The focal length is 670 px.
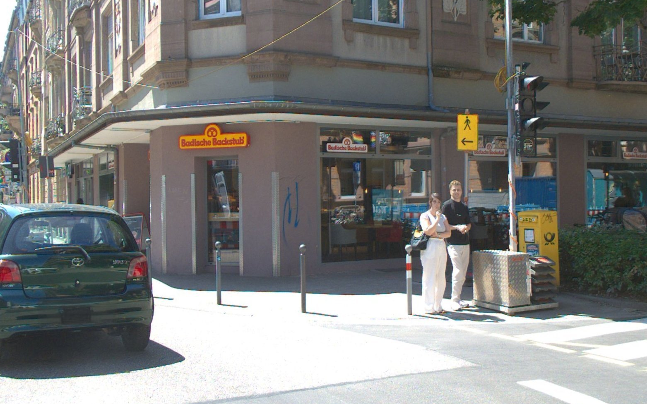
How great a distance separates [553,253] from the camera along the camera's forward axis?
11.1 metres

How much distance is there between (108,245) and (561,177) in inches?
502

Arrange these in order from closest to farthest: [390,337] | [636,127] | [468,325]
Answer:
[390,337]
[468,325]
[636,127]

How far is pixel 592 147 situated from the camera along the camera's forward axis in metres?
20.5

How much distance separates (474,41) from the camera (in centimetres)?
1590

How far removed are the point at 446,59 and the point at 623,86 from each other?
5.70 m

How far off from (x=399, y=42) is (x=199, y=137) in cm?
497

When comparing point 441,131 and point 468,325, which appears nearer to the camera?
point 468,325

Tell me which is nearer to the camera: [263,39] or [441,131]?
[263,39]

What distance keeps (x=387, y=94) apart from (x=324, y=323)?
7.22 metres

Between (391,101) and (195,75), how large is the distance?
14.2 ft

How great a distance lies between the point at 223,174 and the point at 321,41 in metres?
8.55

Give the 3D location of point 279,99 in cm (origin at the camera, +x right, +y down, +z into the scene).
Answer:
(-90, -200, 1365)

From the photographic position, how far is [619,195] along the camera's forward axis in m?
19.6

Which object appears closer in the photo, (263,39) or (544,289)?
(544,289)

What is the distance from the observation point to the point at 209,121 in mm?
13074

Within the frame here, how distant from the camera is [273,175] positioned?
13.6 m

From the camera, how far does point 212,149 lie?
45.3ft

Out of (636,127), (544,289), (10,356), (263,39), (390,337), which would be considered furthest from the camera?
(636,127)

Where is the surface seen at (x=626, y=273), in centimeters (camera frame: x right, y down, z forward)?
(510, 115, 1133)

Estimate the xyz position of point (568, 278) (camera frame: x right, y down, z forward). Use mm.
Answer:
(4336, 1300, 11929)

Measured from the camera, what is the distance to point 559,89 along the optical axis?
1736 cm

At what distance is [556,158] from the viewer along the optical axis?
17.1m
